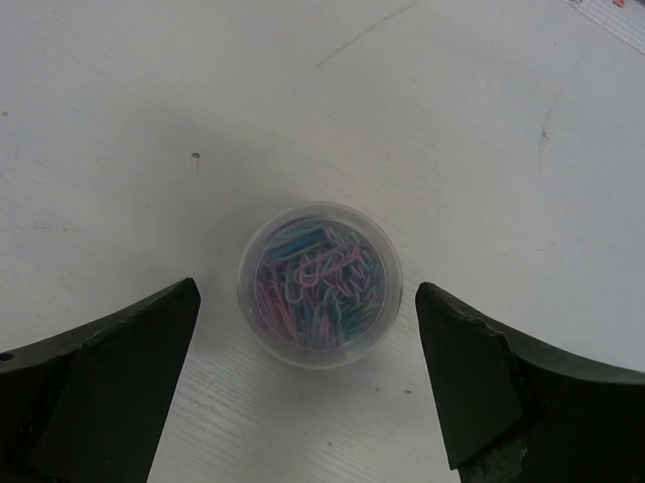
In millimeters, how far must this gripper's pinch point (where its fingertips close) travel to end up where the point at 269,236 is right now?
35

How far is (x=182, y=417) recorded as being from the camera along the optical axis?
183 millimetres

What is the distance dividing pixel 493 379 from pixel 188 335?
0.10 meters

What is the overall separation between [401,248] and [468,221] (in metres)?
0.04

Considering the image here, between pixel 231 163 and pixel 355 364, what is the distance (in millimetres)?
113

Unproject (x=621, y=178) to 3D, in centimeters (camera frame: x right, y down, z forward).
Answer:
(15.6, -3.6, 20.3)

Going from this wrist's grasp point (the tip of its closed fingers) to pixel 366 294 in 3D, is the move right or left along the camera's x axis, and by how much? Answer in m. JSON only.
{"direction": "right", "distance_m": 0.023}

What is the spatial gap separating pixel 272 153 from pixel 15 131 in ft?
0.39

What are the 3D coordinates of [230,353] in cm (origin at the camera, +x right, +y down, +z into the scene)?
(-4.4, 5.0, 18.5)

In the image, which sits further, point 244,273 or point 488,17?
point 488,17

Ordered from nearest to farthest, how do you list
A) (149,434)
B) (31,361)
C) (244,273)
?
(31,361), (149,434), (244,273)

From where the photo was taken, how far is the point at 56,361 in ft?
0.24

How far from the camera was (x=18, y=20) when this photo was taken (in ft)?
0.59

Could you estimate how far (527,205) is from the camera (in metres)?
0.20

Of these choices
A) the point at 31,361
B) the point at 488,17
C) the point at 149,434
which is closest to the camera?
the point at 31,361

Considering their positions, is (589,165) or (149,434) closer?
(149,434)

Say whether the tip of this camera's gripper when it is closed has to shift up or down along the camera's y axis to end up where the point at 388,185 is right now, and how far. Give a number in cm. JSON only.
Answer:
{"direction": "up", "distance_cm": 4.7}

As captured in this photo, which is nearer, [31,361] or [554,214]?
[31,361]

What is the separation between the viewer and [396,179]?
0.19 meters

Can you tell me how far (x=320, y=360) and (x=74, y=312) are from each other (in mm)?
117

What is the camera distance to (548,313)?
19.9 centimetres

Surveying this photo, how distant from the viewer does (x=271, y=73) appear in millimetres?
189

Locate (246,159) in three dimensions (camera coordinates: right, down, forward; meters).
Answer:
(-0.036, -0.042, 0.187)

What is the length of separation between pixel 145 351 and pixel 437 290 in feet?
0.31

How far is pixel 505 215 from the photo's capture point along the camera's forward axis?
0.649 ft

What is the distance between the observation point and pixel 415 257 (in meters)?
0.19

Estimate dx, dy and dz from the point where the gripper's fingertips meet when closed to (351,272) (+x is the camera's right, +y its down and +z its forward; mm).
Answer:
(17, -7, 5)
